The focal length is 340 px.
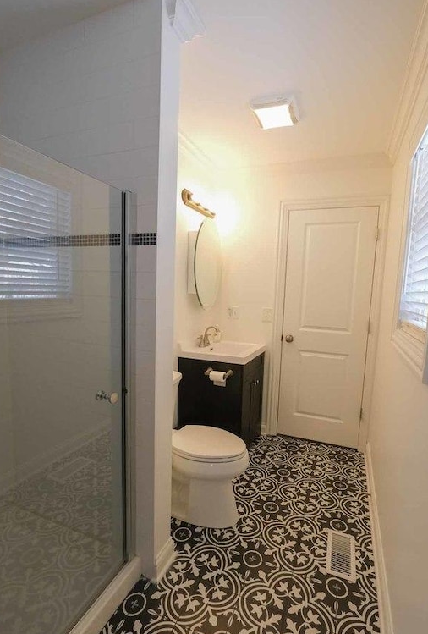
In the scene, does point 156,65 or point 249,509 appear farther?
point 249,509

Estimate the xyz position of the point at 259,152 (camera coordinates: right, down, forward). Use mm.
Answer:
(347, -1258, 2775)

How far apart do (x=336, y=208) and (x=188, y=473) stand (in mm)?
2324

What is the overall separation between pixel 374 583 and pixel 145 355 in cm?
148

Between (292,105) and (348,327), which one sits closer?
(292,105)

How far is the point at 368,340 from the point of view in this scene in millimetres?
2788

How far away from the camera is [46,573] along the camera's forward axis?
4.03 ft

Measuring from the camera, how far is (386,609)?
1.28 meters

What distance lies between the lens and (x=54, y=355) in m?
1.48

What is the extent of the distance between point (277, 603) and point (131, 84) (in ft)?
7.35

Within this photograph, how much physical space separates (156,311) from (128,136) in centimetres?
72

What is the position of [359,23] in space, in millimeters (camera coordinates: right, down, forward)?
(599, -1200, 1530)

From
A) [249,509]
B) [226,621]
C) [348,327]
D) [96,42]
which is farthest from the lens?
[348,327]

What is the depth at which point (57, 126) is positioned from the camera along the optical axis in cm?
162

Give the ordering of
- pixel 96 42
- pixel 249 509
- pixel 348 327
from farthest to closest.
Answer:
pixel 348 327, pixel 249 509, pixel 96 42

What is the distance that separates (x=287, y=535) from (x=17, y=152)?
2180mm

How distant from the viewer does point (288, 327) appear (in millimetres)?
3014

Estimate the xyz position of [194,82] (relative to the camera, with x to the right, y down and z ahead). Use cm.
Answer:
(-11, -124, 193)

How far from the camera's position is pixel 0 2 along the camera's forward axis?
4.90ft

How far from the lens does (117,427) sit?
4.81ft

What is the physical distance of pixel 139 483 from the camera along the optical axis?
4.79 feet

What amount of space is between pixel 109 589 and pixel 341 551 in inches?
45.5
